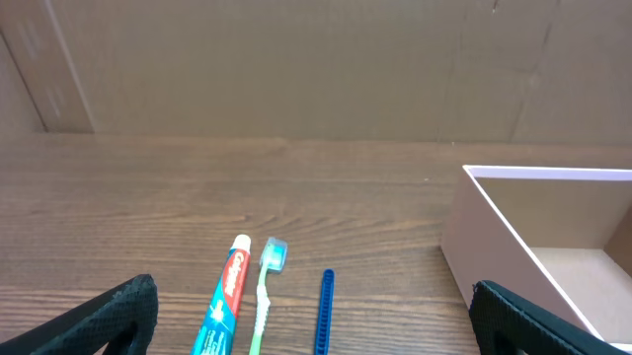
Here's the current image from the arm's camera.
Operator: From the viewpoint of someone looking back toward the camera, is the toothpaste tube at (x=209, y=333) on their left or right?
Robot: right
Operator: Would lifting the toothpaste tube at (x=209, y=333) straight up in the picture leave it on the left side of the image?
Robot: yes
